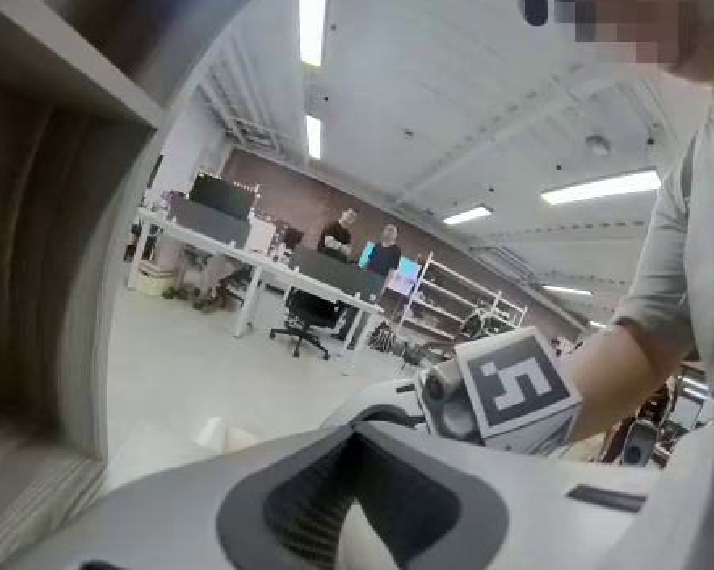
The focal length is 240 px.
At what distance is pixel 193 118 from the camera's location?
318.8cm

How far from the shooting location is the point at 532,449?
10.1 centimetres

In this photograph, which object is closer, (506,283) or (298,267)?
(298,267)

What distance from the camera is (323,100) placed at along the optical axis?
279.7cm

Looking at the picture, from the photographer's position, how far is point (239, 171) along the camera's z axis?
15.195 feet

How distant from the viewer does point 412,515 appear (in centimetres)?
5.9

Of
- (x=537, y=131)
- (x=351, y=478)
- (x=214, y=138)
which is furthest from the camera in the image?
(x=214, y=138)

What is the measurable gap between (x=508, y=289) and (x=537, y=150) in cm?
391.5

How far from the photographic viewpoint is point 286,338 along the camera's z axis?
2.805m

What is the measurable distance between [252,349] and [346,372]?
1.005 metres

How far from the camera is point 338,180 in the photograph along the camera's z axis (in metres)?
4.916

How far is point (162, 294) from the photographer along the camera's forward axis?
7.289 feet

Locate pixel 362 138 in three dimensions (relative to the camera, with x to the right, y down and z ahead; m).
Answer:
(0.108, -2.202, 3.404)

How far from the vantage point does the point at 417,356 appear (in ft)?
13.096

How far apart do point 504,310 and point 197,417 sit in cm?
603.1

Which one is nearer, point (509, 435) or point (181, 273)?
point (509, 435)

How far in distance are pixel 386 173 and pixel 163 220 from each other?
3.641m

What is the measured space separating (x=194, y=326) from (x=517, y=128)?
11.343 feet

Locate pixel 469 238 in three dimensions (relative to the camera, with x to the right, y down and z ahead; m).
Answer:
(2.499, -1.065, 5.236)

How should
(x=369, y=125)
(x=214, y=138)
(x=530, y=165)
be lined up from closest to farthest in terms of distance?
(x=530, y=165), (x=369, y=125), (x=214, y=138)

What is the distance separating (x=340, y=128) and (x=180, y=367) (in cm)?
365.0

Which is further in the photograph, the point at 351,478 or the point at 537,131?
the point at 537,131

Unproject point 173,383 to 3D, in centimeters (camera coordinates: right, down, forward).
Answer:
(-118.1, 62.3, 124.9)
